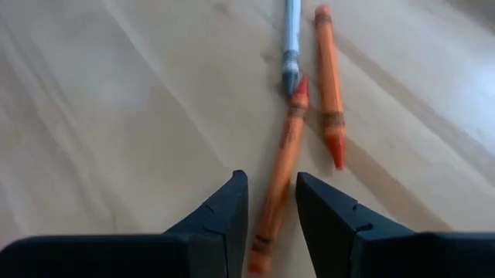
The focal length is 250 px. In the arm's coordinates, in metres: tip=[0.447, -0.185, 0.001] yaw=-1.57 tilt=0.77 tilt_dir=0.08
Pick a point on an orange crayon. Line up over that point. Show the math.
Orange crayon: pixel (274, 208)
Spot straight below the gripper: (276, 181)
Error right in the picture ≈ -0.001 m
Error up in the picture ≈ -0.011 m
Picture right, in the arm's axes = (cos(yaw), sin(yaw)) = (cos(-1.57), sin(-1.57)) = (0.001, -1.000)
Picture up, in the arm's axes = (-sin(yaw), cos(yaw)) = (1.000, 0.001)
Move = error right × picture right + error up × picture up = -0.001 × (0.001, -1.000) + (-0.011) × (1.000, 0.001) = (-0.011, 0.001) m
Target = tip + move = (0.447, -0.185) + (-0.011, 0.001) = (0.436, -0.184) m
Distance to move = √((-0.011)² + 0.001²) = 0.011 m
Lined up already (within 0.02 m)? 0.011 < 0.02, so yes
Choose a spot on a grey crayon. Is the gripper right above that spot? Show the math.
Grey crayon: pixel (292, 42)
Spot straight below the gripper: (276, 181)
Error right in the picture ≈ 0.011 m
Error up in the picture ≈ 0.074 m
Picture right, in the arm's axes = (cos(yaw), sin(yaw)) = (cos(-1.57), sin(-1.57)) = (0.001, -1.000)
Picture up, in the arm's axes = (-sin(yaw), cos(yaw)) = (1.000, 0.001)
Move = error right × picture right + error up × picture up = 0.011 × (0.001, -1.000) + 0.074 × (1.000, 0.001) = (0.074, -0.011) m
Target = tip + move = (0.447, -0.185) + (0.074, -0.011) = (0.521, -0.196) m
Distance to move = √(0.074² + (-0.011)²) = 0.075 m
Lined up (within 0.02 m)? 0.075 ≥ 0.02, so no
